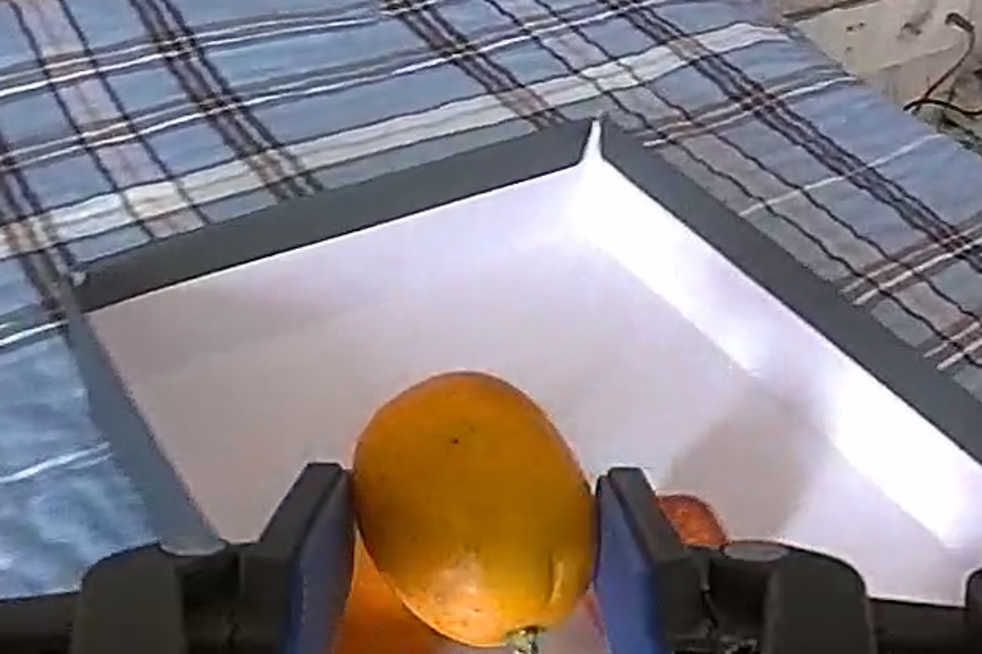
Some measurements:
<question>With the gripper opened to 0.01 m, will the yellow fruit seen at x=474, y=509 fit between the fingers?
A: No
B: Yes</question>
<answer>A</answer>
